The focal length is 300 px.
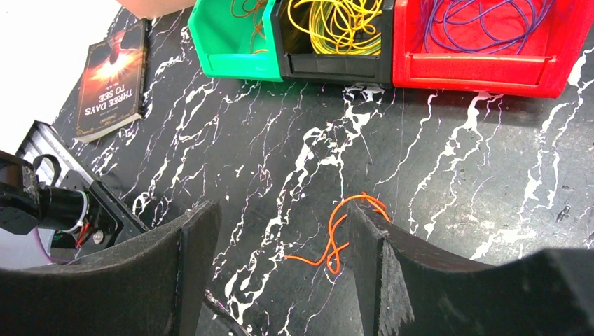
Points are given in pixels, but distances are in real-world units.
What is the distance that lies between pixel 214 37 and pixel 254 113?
4.33 inches

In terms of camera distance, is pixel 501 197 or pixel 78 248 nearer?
pixel 501 197

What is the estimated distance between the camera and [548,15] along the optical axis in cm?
24.9

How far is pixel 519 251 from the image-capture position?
221 mm

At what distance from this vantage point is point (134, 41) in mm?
544

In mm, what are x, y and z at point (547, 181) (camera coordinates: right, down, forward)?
(188, 8, 225)

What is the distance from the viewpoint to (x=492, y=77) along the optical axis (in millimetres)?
228

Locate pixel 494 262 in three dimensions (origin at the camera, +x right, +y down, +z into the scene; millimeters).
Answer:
(148, 68, 226)

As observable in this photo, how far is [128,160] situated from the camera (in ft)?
1.53

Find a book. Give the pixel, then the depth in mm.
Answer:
(108, 80), 541 mm

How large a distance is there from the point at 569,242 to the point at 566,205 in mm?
26

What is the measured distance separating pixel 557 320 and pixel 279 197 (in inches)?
11.64

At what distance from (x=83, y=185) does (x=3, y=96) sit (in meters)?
0.29

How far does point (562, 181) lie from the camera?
0.22 metres

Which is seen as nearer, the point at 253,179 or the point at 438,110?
the point at 438,110

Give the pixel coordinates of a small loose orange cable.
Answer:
(332, 235)

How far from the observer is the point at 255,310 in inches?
11.90

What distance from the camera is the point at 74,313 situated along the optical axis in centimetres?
5.4

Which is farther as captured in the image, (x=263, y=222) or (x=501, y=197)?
(x=263, y=222)
